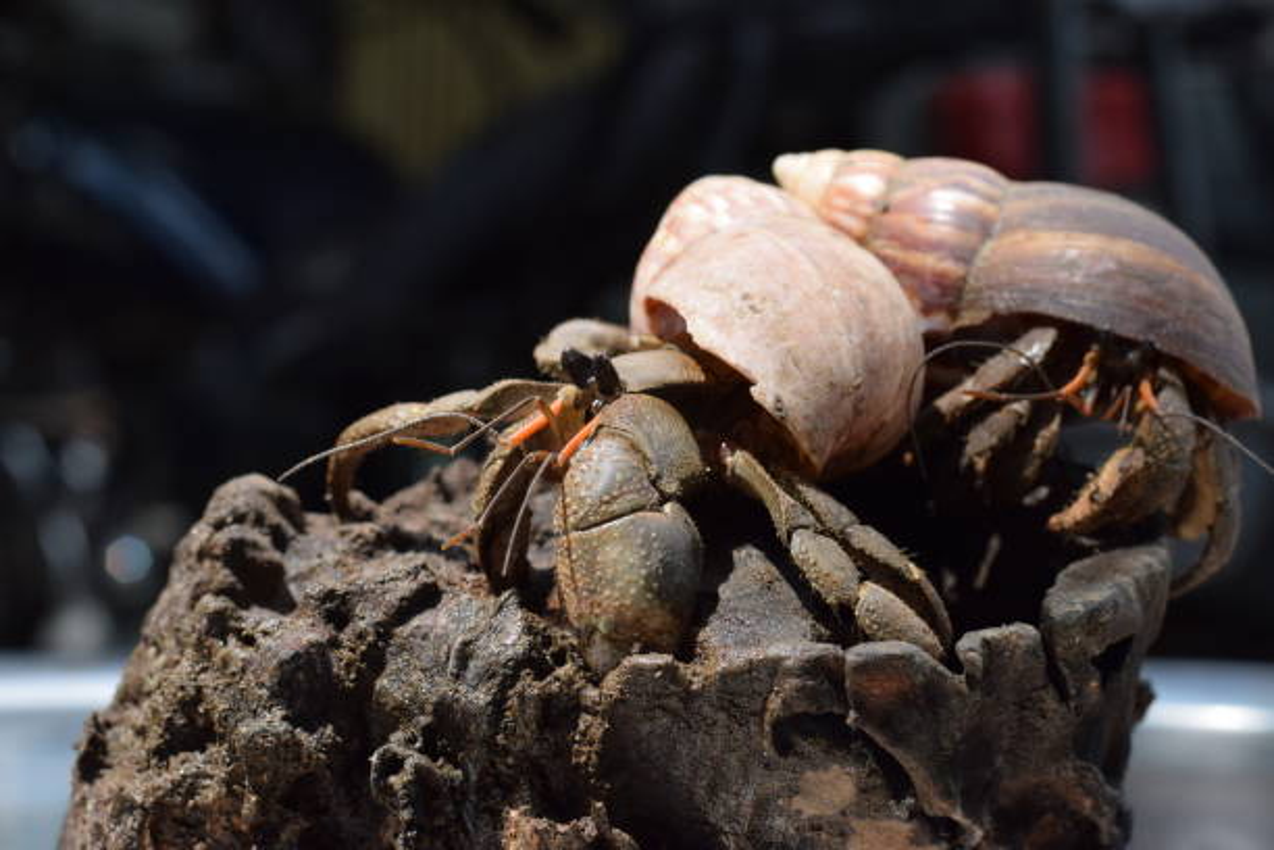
1. Estimate how far from the lens pixel (660, 663) is. No need to be exact.
Roughly 26 cm from the viewpoint.
2. Looking at this photo, what's the depth of the pink snail shell @ (785, 317)? No need to be exact.
Close to 28 cm.
3. Calculate the distance from pixel (748, 353) to the spiral shell @ (1037, 259). No need to be exact.
That's roughly 5 cm.
4. Quick one: depth of the hermit crab @ (698, 415)? No need to be exact.
I'd say 29 cm.
5. Range to the spiral shell @ (1037, 259)? No need to be exact.
31 cm, roughly.
